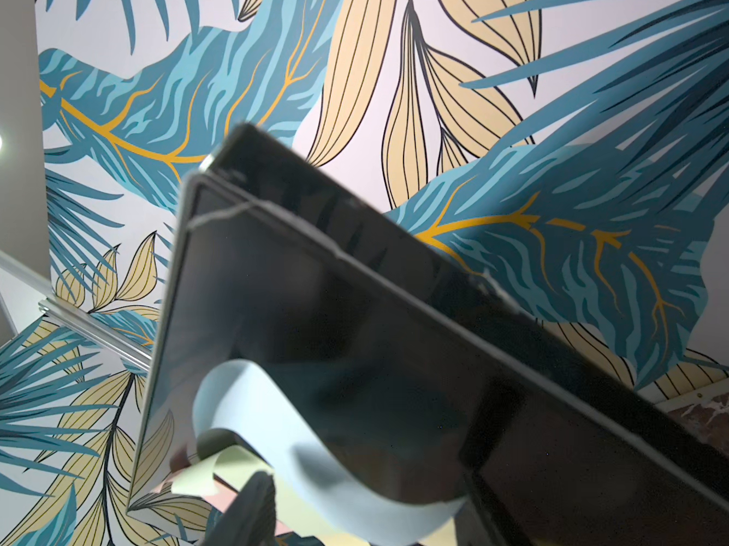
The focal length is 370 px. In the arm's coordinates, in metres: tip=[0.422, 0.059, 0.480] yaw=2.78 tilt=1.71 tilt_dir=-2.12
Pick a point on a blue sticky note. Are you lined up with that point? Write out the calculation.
Blue sticky note: pixel (255, 405)
Spot straight below the gripper: (365, 488)
Gap right in the image ≈ -0.003 m
Gap up in the image ≈ 0.008 m
Image right, in the arm's axes = (cos(yaw), sin(yaw)) = (cos(2.78), sin(2.78)) = (-0.935, 0.354)
Image up, in the arm's axes = (-sin(yaw), cos(yaw)) = (-0.354, -0.935)
Move = gap right * image right + gap up * image up = -0.003 * (-0.935, 0.354) + 0.008 * (-0.354, -0.935) = (0.000, -0.009) m
New position = tip + move = (0.422, 0.059) + (0.000, -0.009) = (0.422, 0.050) m
Distance to move = sqrt(0.000^2 + (-0.009)^2) = 0.009 m
Lined up (within 0.02 m)? 0.009 < 0.02, so yes
